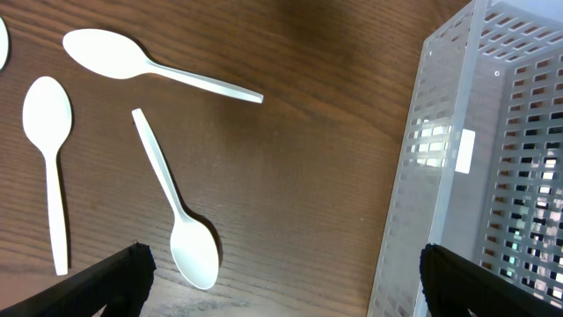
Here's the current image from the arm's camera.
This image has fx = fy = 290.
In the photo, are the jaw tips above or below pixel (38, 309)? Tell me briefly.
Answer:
In the photo, the jaw tips are above pixel (38, 309).
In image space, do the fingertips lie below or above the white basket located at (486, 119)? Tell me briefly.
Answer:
The fingertips appear below the white basket located at (486, 119) in the image.
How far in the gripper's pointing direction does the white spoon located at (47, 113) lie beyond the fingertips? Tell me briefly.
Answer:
Approximately 0.166 meters.
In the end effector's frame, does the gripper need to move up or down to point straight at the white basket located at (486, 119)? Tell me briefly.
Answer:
Shift down.
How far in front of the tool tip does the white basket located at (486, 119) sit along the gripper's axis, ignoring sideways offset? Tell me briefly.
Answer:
0.221 meters forward.
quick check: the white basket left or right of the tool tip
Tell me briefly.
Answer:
Pretty sure it's right.
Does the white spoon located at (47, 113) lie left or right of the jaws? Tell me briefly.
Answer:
Pretty sure it's left.
